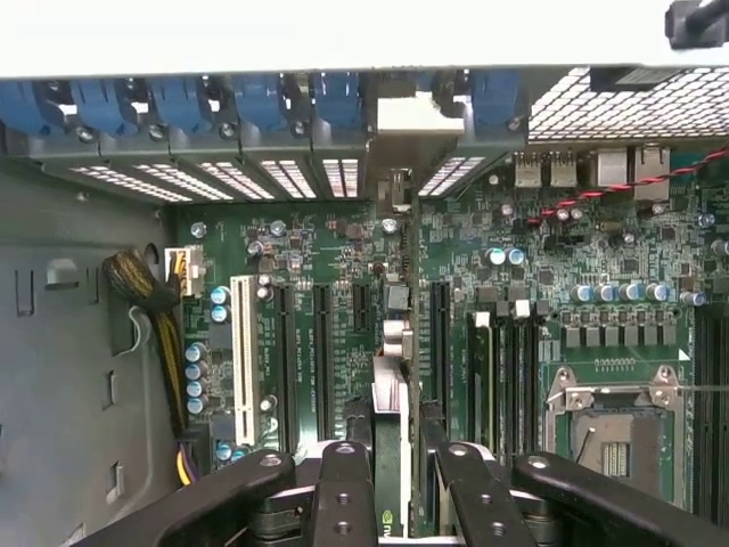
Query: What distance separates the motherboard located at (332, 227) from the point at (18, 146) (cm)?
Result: 13.6
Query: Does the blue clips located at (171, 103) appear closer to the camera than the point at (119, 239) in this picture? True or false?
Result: true
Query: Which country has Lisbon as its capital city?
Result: Portugal
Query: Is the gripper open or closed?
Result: The gripper is partly open, with a narrow gap between its two fingers.
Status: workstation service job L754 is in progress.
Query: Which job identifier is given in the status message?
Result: The job identifier given is L754.
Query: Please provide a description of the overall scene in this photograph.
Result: The photograph shows the inside of a computer case, with a green circuit board carrying numerous slots, capacitors and connectors. A row of blue clips lies along the top, and a bundle of cables runs along the left side. The black fingers of a gripper extend from the bottom of the view towards a card seen edge-on.
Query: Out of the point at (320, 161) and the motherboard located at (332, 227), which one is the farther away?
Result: motherboard located at (332, 227)
